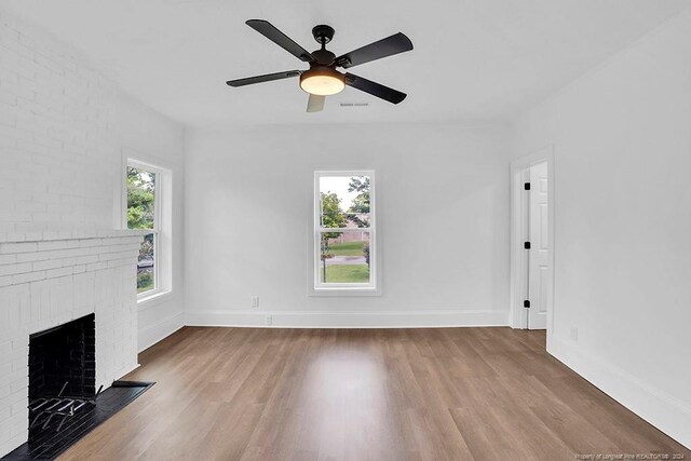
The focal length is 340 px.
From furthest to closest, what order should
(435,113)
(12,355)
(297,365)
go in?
(435,113)
(297,365)
(12,355)

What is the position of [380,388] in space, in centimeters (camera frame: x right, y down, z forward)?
(29, 131, 286)

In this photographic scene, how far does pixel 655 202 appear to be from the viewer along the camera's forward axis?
237 centimetres

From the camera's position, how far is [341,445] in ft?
6.93

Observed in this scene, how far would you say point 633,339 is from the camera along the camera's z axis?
2549mm

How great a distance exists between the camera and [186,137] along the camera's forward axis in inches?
181

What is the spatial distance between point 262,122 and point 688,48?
12.8ft

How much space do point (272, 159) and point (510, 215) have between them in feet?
10.5

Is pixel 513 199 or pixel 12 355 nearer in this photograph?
pixel 12 355

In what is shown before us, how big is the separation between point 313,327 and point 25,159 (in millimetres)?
3306

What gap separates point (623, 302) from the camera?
2646 millimetres

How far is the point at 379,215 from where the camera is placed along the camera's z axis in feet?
14.9

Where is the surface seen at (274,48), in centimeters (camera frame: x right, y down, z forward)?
(-53, -136, 258)

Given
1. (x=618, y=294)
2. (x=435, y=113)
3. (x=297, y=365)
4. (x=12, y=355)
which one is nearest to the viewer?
(x=12, y=355)

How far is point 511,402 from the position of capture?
8.63 feet

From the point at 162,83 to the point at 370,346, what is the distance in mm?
3380

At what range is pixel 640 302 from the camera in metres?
2.48

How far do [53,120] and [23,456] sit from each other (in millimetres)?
2234

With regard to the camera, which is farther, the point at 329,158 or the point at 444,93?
the point at 329,158

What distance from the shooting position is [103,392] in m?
2.79

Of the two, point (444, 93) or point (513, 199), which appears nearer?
point (444, 93)

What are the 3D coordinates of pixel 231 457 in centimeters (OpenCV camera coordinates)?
(-66, 132, 201)

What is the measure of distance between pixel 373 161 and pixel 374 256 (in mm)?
1258
